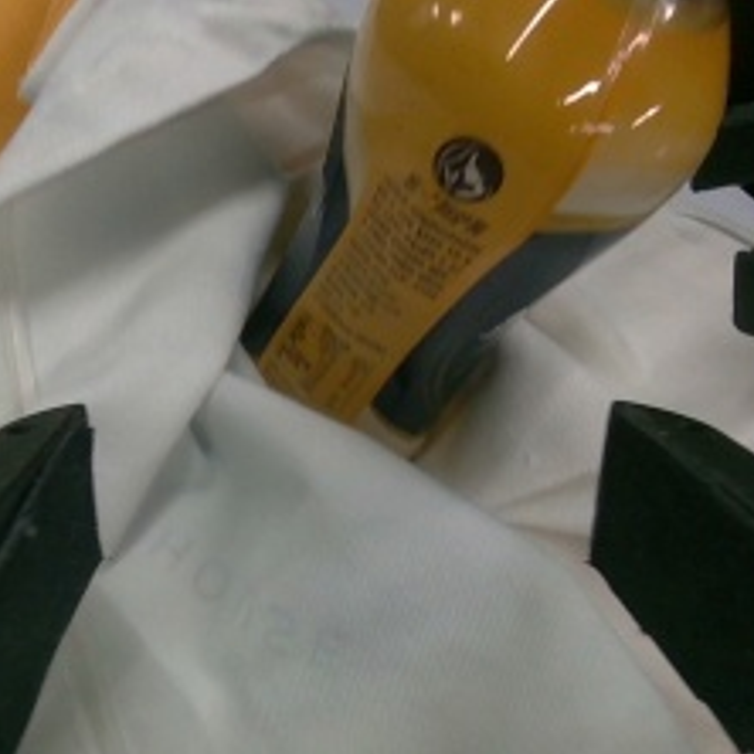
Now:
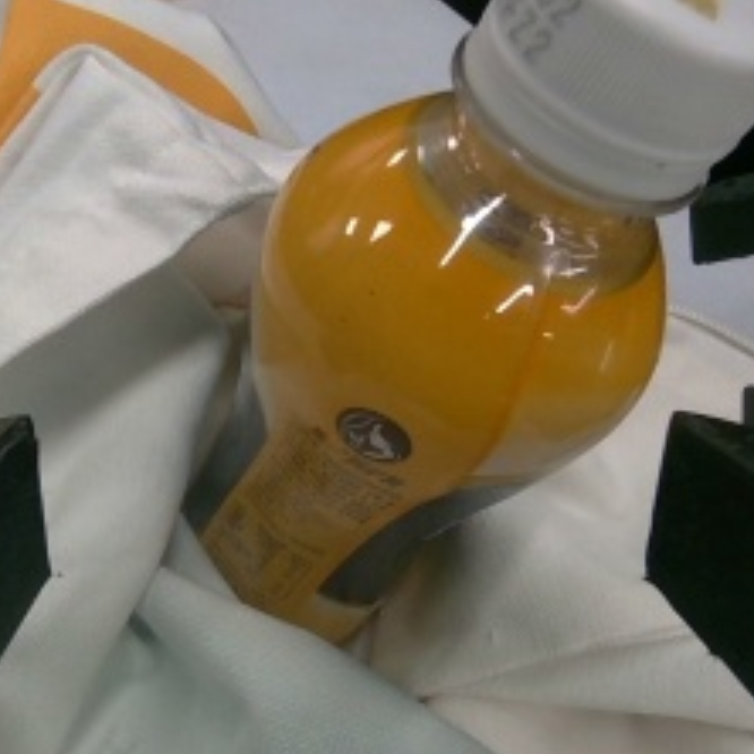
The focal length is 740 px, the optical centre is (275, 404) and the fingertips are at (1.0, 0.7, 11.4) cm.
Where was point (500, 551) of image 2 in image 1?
[536, 385]
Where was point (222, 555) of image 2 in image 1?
[279, 375]
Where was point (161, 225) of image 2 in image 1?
[247, 48]
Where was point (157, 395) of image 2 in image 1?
[226, 222]
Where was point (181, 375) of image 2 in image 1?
[248, 209]
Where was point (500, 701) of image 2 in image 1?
[529, 526]
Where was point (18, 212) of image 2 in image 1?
[108, 36]
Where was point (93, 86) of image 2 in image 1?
out of view
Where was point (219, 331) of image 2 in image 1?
[280, 180]
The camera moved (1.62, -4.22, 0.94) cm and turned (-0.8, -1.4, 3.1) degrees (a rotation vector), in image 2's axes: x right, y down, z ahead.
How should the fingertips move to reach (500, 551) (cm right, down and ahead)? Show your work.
In image 1: (536, 385)
Lens distortion: small
Corrected for the turn = (536, 385) rotated by (0.8, 1.4, -3.1) degrees = (555, 360)
Disparity in y = 360 - 551 = -191 px
Pixels from centre = 360 - 404 = -44 px
Depth = (focal length * move down - pixels from centre * move ahead) / disparity = (740 * (-4.22) - (-44) * 0.94) / (-191) = (-3122.8 - (-41.36)) / (-191) = -3081.44 / (-191) = 16.1 cm
Right of the camera = (x - centre x) * depth / focal length = (500 - 275) * 16.1 / 740 = 4.9 cm
Down from the camera = (y - centre y) * depth / focal length = (551 - 404) * 16.1 / 740 = 3.2 cm
From the fingertips = (right, down, depth) - fingertips = (4.9, 3.2, 16.1) - (1.0, 0.7, 11.4) = (3.9, 2.5, 4.7) cm
Between the fingers? no
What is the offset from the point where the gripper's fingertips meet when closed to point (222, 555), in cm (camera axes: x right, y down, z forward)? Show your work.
In image 1: (279, 375)
Lens distortion: small
Corrected for the turn = (279, 375) rotated by (0.8, 1.4, -3.1) degrees = (295, 364)
Disparity in y = 364 - 555 = -191 px
Pixels from centre = 364 - 404 = -40 px
Depth = (focal length * move down - pixels from centre * move ahead) / disparity = (740 * (-4.22) - (-40) * 0.94) / (-191) = (-3122.8 - (-37.6)) / (-191) = -3085.2 / (-191) = 16.2 cm
Right of the camera = (x - centre x) * depth / focal length = (222 - 275) * 16.2 / 740 = -1.2 cm
Down from the camera = (y - centre y) * depth / focal length = (555 - 404) * 16.2 / 740 = 3.3 cm
From the fingertips = (right, down, depth) - fingertips = (-1.2, 3.3, 16.2) - (1.0, 0.7, 11.4) = (-2.2, 2.6, 4.8) cm
Between the fingers? no
